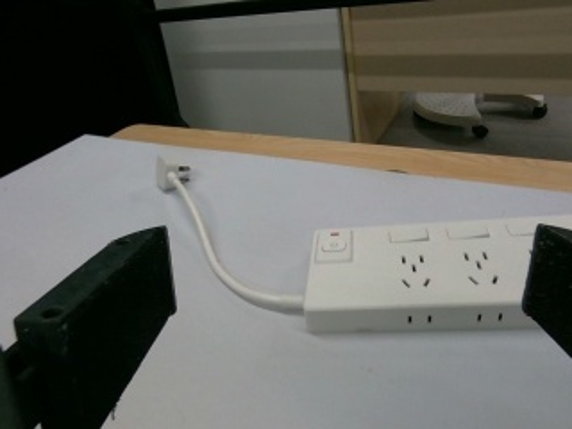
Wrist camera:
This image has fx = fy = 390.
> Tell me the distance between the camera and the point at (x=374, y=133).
Roughly 70.3 in.
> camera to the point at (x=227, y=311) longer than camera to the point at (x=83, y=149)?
no
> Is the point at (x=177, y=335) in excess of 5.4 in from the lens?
yes
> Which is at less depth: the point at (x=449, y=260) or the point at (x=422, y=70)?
The point at (x=449, y=260), by the look of it.
